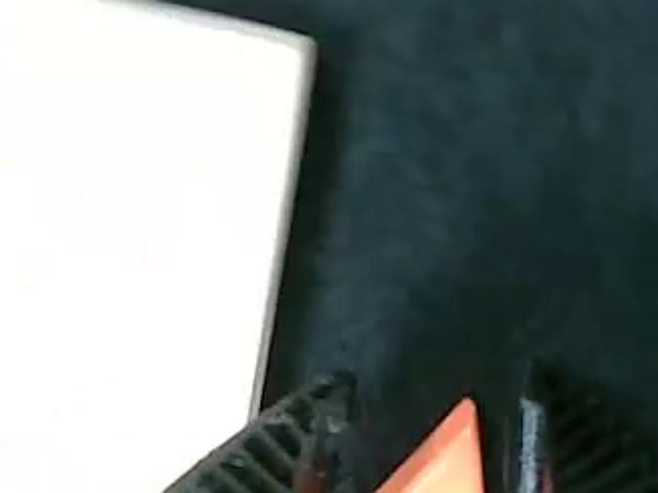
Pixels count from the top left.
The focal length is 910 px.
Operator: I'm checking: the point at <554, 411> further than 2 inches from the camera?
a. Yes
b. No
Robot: a
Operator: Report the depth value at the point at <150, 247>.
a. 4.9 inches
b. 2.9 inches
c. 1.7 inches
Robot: a
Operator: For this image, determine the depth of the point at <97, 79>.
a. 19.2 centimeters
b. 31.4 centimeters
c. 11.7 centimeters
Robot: c
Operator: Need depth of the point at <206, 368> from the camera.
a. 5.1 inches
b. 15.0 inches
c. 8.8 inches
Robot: a
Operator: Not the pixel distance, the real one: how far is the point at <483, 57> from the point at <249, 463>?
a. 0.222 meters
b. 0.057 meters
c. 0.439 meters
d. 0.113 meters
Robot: b
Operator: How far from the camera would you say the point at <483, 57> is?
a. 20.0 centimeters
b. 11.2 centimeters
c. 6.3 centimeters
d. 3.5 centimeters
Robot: b
